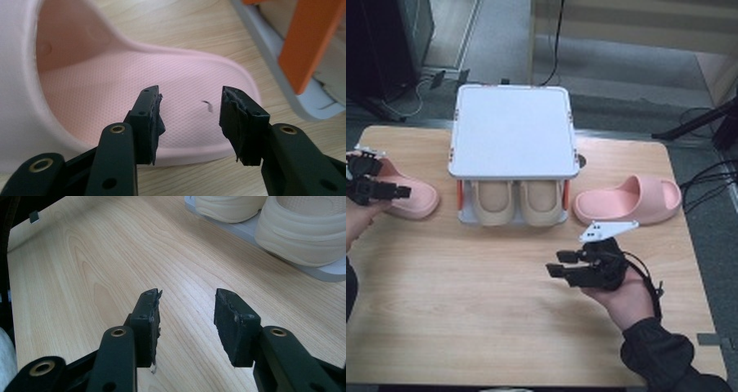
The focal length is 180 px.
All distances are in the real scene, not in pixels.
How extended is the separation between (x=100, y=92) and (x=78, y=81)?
0.020m

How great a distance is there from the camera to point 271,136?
0.229 feet

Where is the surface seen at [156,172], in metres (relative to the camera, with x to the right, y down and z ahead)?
(-0.013, 0.057, 0.136)

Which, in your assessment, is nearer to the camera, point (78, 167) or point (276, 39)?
point (78, 167)

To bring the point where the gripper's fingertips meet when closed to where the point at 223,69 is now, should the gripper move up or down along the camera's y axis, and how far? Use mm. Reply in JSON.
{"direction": "up", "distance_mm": 27}

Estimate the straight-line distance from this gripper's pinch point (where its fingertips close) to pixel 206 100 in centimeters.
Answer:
3.5

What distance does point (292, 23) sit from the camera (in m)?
0.147

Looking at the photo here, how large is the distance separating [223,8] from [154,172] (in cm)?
18.4

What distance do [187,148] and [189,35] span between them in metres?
0.112

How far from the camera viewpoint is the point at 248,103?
8.3 centimetres

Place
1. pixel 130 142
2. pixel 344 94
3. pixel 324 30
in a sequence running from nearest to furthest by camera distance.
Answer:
1. pixel 130 142
2. pixel 324 30
3. pixel 344 94

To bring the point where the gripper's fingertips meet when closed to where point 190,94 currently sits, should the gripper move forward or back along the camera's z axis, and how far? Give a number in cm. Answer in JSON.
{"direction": "forward", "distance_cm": 3.6}

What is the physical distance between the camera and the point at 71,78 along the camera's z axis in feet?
0.472

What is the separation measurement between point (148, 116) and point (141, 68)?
0.281 ft

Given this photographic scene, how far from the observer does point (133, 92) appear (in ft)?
0.482

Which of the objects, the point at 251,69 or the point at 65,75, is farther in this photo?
the point at 251,69

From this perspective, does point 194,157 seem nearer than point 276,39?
Yes

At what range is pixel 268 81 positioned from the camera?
0.590 feet

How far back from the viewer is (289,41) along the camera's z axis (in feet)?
0.509

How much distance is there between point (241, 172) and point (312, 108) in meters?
0.093

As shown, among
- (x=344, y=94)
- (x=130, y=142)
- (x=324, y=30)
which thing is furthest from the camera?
(x=344, y=94)

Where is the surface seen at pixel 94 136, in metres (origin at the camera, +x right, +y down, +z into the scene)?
(-0.057, 0.027, 0.128)

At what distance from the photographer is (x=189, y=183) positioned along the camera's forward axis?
0.138 meters

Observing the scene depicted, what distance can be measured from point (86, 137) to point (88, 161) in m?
0.068

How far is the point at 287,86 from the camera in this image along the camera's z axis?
0.172 meters

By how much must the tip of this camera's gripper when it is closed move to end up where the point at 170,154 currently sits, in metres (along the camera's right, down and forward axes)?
(-0.012, 0.040, 0.019)

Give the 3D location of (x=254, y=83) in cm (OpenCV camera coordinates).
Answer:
(7.8, -1.5, 17.1)
